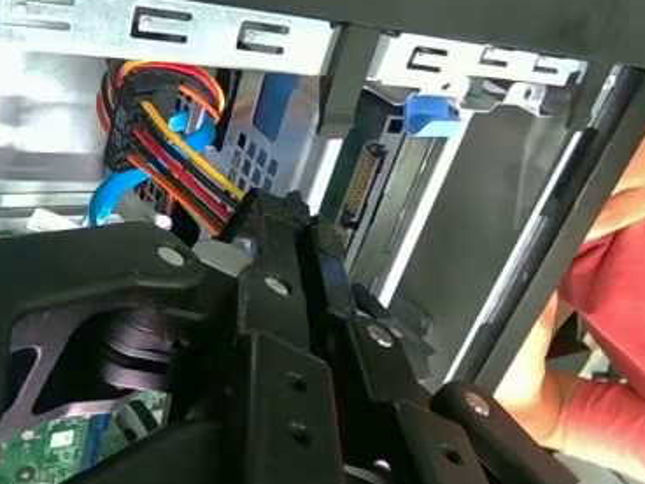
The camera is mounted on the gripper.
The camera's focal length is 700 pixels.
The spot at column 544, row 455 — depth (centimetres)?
Around 11.4 cm.

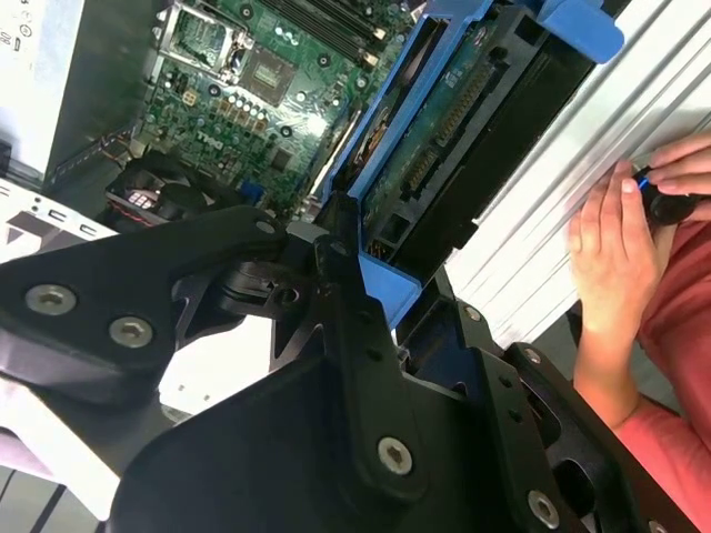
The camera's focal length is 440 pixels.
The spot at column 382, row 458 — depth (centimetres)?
Around 6.2 cm.

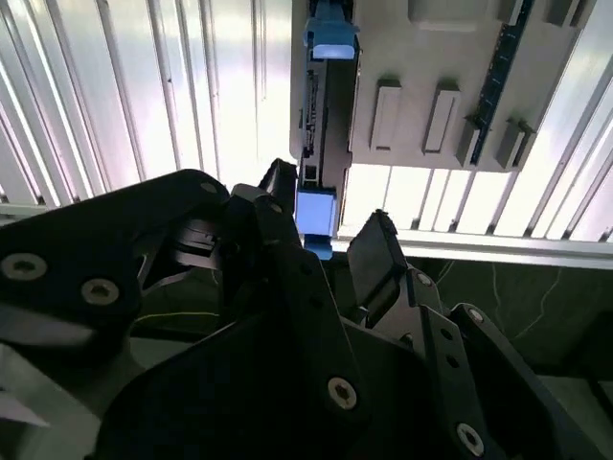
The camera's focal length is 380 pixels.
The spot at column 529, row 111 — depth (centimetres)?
Around 31.3 cm.

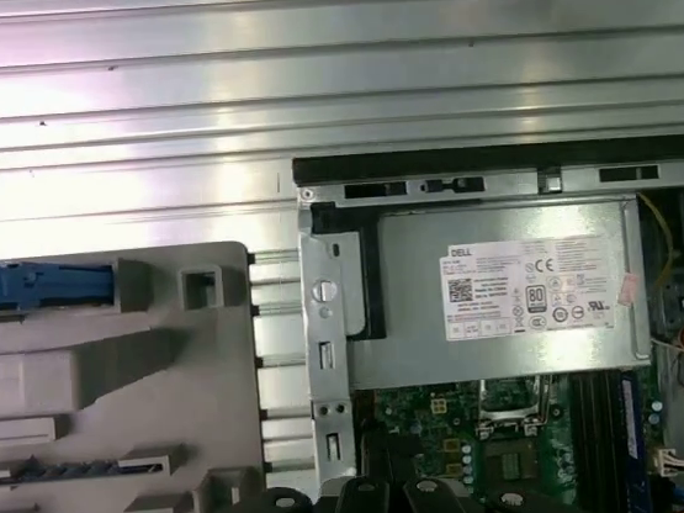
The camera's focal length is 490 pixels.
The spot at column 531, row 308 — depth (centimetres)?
Around 21.7 cm.

